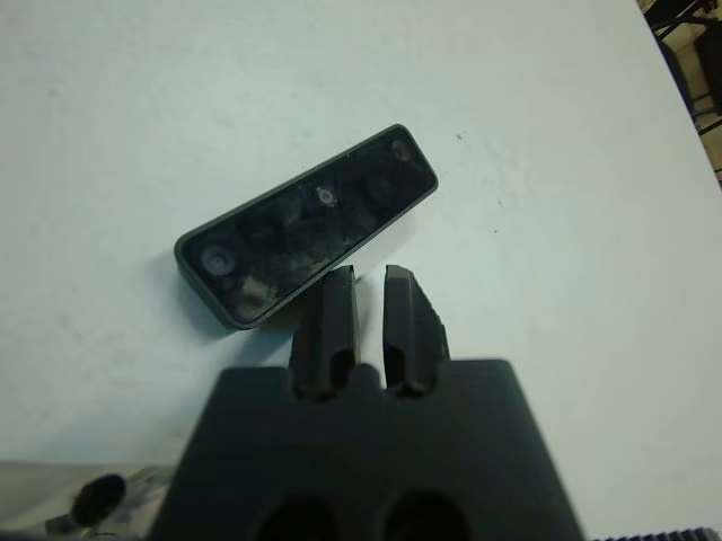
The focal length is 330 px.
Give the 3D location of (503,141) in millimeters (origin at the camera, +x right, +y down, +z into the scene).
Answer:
(71, -80, 180)

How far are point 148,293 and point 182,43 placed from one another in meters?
0.079

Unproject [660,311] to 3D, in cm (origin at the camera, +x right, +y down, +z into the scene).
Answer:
(21.3, 1.7, 24.6)

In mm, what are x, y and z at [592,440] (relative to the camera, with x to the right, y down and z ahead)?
(113, 78, 172)

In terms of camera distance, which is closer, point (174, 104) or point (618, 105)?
point (174, 104)

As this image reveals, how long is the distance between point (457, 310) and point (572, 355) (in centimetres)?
8.3

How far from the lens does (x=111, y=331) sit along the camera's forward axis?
0.269 feet

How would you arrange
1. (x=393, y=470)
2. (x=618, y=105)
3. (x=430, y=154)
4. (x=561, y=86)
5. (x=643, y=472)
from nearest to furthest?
(x=393, y=470), (x=430, y=154), (x=643, y=472), (x=561, y=86), (x=618, y=105)

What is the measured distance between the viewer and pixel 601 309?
202 mm

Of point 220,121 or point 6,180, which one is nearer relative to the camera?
point 6,180

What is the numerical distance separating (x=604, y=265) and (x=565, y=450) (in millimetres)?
120

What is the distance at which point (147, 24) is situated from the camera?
0.099m

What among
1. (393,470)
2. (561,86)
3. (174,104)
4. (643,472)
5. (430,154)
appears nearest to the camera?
(393,470)

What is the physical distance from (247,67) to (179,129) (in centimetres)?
3.4

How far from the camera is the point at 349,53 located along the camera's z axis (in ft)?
0.445

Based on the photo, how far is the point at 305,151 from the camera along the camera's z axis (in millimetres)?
117

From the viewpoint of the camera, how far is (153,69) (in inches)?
3.83

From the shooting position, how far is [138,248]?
8.8cm

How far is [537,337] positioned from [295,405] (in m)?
0.143

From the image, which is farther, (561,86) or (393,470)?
(561,86)

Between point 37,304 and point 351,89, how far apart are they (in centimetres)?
12.2

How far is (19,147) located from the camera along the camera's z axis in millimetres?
78

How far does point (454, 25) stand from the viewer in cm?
17.8
